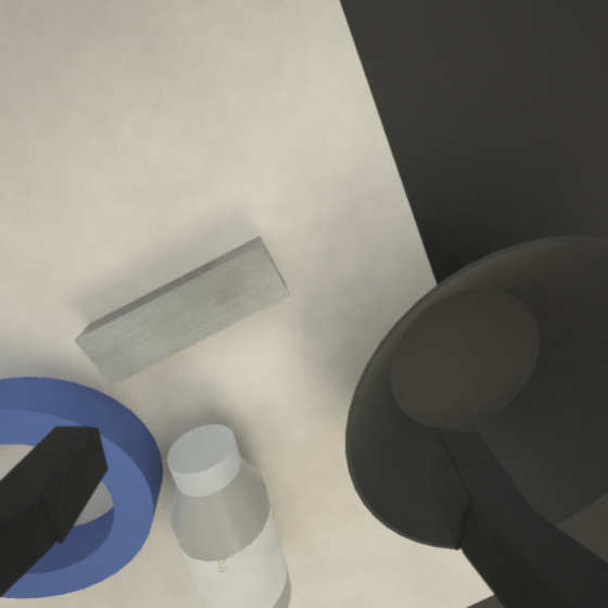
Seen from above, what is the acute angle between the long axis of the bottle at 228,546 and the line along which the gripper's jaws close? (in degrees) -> 81 deg
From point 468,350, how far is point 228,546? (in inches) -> 5.8 inches
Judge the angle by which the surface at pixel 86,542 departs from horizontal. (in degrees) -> 90 deg
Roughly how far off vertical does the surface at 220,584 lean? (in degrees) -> 79 deg
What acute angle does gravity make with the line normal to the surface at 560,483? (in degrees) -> 55 deg
